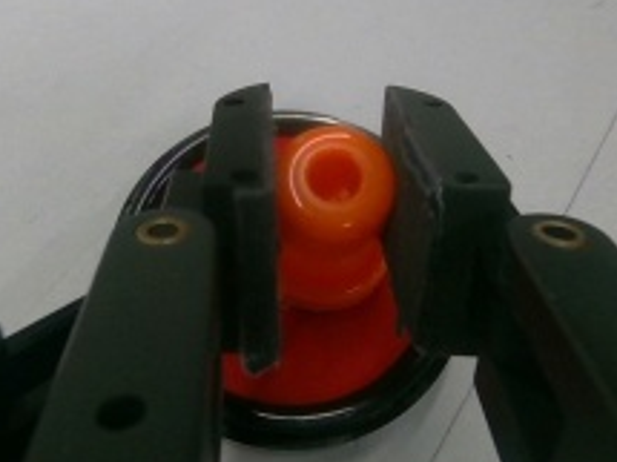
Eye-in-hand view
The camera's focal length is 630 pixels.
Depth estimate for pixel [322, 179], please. roughly 4.0 in
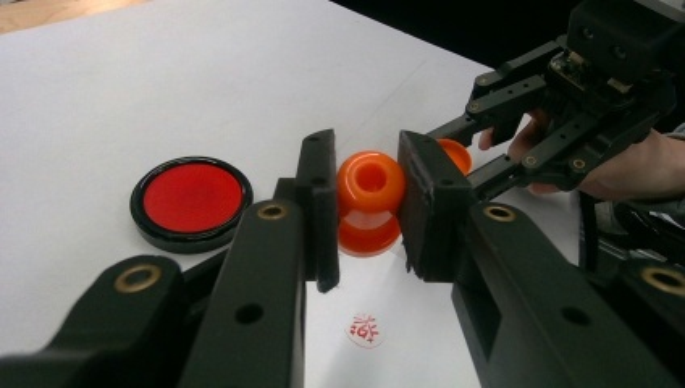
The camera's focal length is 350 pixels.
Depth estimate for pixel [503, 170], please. roughly 7.0 in
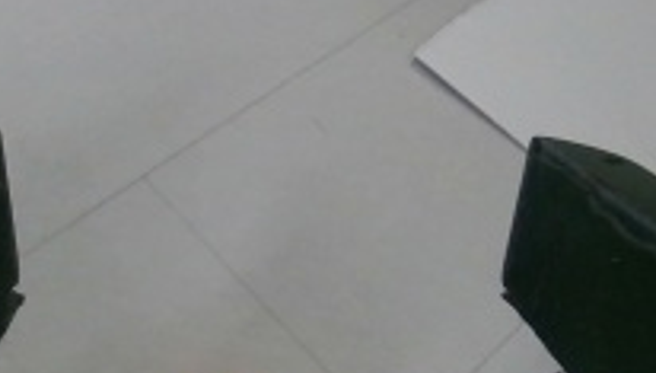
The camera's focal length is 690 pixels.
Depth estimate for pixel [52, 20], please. roughly 7.9 in
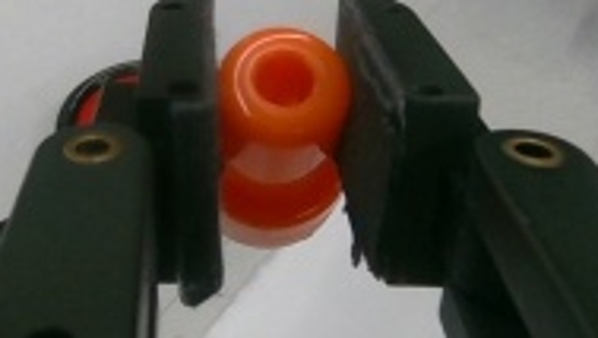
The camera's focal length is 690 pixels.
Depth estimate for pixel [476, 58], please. roughly 12.7 in
